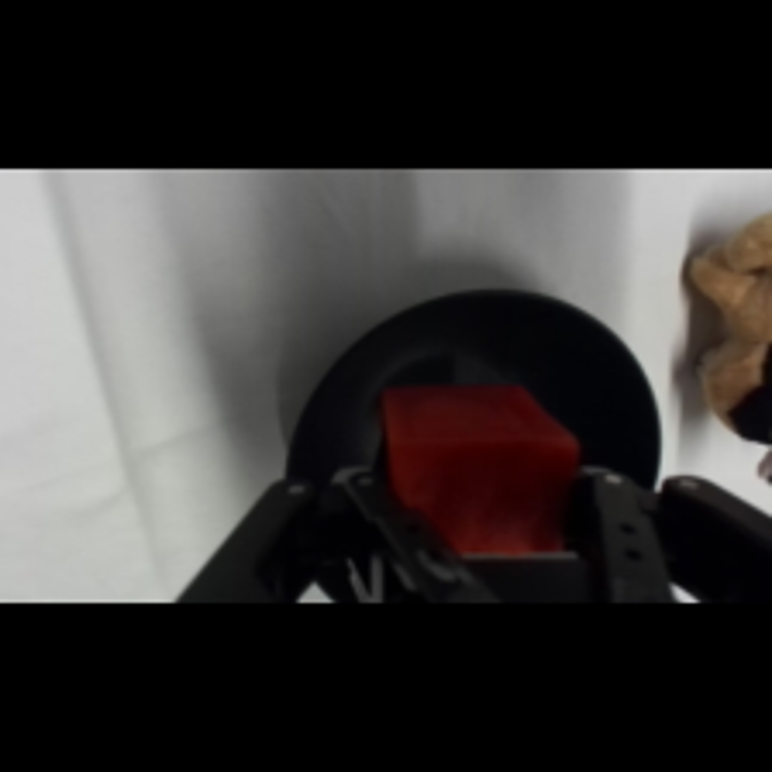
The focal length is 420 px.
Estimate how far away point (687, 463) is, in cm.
27.1
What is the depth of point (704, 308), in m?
0.242
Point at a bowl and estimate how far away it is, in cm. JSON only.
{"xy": [611, 370], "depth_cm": 18.4}
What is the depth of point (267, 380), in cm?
21.9
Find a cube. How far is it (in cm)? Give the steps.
Pixel: (473, 470)
Edges: (387, 470), (577, 470)
Span in the image = 577 - 387 = 190 px
True span: about 5.4 cm
Depth = focal length * true span / span in the image = 420 * 5.4 / 190 = 11.9 cm
